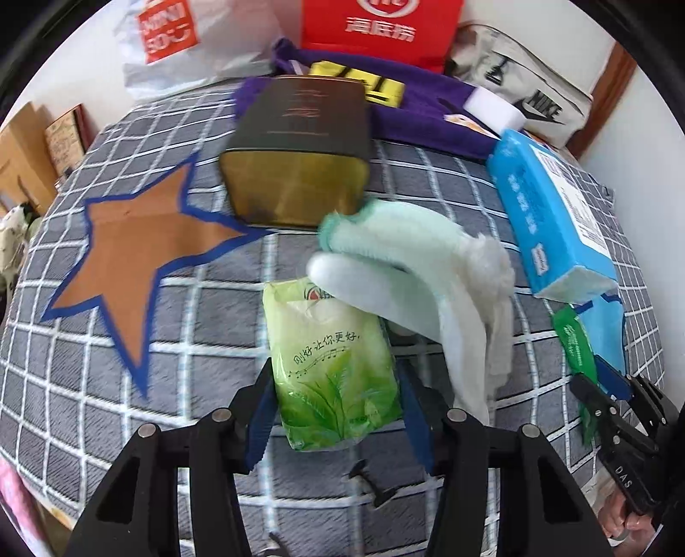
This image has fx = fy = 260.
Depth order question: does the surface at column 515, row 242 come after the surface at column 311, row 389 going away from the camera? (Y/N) Y.
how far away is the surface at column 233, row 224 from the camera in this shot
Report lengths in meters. 0.158 metres.
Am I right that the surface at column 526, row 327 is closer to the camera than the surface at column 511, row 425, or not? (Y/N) N.
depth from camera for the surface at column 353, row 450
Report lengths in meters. 0.114 metres.
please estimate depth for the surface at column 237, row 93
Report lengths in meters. 0.173 metres.
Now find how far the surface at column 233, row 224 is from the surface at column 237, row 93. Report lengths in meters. 0.141 metres.
